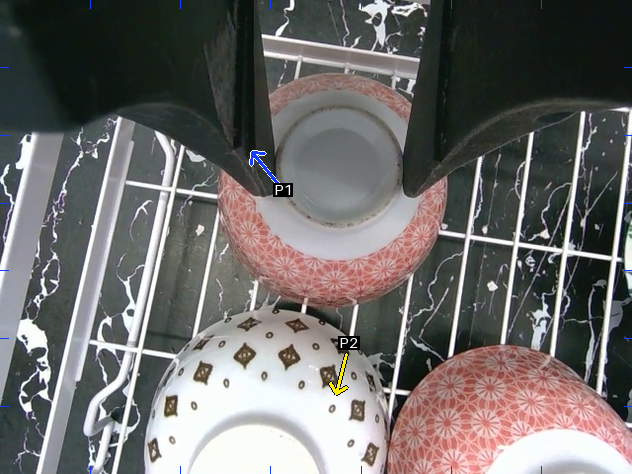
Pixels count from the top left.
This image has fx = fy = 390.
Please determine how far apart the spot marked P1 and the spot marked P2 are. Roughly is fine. 10 centimetres
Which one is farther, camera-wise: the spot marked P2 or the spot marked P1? The spot marked P2
